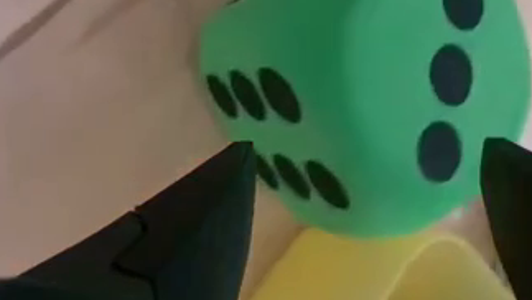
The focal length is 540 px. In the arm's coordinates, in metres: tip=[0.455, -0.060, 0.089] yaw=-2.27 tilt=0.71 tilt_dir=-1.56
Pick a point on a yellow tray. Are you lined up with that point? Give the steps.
Yellow tray: pixel (356, 299)
Going straight down, the gripper lands at: (205, 153)
Offset right in the picture ≈ 0.032 m
Offset up in the picture ≈ -0.044 m
Picture right, in the arm's axes = (cos(yaw), sin(yaw)) = (cos(-2.27), sin(-2.27)) = (-0.644, -0.765)
Picture up, in the arm's axes = (-sin(yaw), cos(yaw)) = (0.765, -0.644)
Move = offset right × picture right + offset up × picture up = 0.032 × (-0.644, -0.765) + (-0.044) × (0.765, -0.644) = (-0.054, 0.004) m
Target = tip + move = (0.455, -0.060) + (-0.054, 0.004) = (0.401, -0.056) m
Length of the move = √((-0.054)² + 0.004²) = 0.054 m
Lined up (within 0.02 m)? 0.054 ≥ 0.02, so no
